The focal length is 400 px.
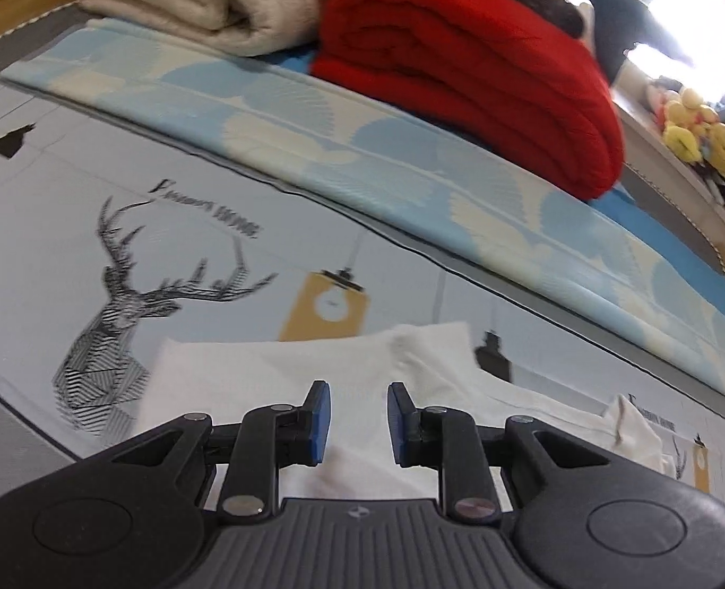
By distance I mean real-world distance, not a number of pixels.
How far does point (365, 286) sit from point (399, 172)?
18.9 cm

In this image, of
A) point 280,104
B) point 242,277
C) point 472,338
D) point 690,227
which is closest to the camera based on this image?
point 242,277

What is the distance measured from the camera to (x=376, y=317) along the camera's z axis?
353 mm

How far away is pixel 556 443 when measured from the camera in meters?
0.082

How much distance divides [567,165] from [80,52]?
2.746 ft

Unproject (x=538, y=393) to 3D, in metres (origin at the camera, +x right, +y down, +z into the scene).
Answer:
(0.180, 0.101, 0.368)

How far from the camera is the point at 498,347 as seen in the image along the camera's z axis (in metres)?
0.384

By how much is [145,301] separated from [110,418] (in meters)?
0.100

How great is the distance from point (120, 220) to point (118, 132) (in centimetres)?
14.8

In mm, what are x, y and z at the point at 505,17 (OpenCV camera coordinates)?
(200, -387, 428)

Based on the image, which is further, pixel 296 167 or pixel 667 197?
pixel 667 197

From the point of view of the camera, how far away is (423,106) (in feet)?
1.886

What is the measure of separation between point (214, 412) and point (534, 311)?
36.0 centimetres

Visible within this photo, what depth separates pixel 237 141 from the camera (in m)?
0.409

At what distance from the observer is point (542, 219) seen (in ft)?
1.776

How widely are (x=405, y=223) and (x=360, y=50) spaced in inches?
12.69

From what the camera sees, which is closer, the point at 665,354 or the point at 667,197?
the point at 665,354

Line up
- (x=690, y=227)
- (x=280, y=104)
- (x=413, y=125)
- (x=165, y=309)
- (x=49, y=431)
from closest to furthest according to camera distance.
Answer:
1. (x=49, y=431)
2. (x=165, y=309)
3. (x=280, y=104)
4. (x=413, y=125)
5. (x=690, y=227)

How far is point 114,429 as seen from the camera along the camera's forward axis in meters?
0.222

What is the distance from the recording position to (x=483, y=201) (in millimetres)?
511

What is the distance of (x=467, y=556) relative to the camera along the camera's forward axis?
4.9 centimetres

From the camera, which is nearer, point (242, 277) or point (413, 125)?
point (242, 277)

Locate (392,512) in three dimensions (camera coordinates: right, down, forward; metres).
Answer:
(0.005, 0.037, 0.060)
